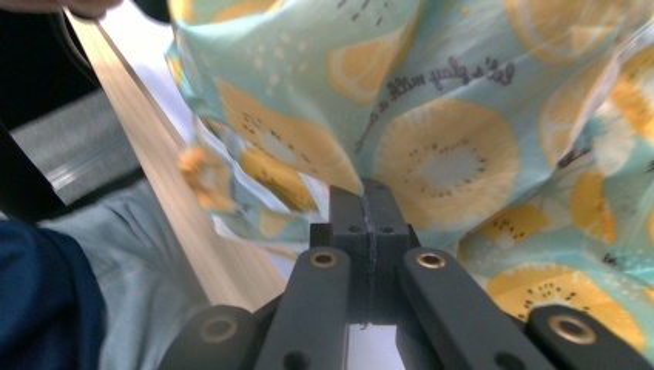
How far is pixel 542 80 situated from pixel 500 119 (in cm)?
1.7

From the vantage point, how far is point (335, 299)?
0.198 ft

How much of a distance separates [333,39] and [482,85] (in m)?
0.052

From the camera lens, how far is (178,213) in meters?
0.219

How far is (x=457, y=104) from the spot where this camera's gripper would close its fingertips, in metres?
0.050

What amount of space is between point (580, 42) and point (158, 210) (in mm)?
379

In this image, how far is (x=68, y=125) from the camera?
1509mm

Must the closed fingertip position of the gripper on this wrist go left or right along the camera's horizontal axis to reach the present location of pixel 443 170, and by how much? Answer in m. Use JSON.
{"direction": "right", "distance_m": 0.037}

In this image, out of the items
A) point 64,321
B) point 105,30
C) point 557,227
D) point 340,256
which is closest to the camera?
point 340,256

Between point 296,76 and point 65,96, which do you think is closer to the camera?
point 296,76

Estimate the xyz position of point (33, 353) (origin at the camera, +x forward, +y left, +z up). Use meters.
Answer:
(0.233, 0.204, -0.118)

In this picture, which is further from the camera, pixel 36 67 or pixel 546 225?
pixel 36 67

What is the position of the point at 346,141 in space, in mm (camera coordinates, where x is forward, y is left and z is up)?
(105, -6, 14)

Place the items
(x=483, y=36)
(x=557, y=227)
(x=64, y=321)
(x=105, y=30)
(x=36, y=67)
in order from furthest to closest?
(x=36, y=67), (x=105, y=30), (x=64, y=321), (x=557, y=227), (x=483, y=36)

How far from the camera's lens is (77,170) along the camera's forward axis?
4.364ft

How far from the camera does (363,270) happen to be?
8.4 centimetres

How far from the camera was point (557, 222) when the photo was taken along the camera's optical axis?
0.149 metres

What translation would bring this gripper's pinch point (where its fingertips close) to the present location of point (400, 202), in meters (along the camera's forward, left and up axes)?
(0.012, -0.018, 0.000)

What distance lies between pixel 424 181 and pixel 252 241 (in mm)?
103

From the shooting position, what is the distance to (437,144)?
0.125m

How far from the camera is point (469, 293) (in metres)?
0.062

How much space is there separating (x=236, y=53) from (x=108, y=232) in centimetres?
33.3

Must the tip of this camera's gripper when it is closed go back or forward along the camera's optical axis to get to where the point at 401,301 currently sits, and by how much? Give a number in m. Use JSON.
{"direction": "back", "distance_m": 0.032}

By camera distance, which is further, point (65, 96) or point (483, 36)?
point (65, 96)

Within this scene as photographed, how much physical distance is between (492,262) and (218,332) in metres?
0.137

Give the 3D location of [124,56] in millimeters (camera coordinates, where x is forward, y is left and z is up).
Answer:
(338, 205, 130)

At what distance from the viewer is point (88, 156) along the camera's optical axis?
1364 millimetres
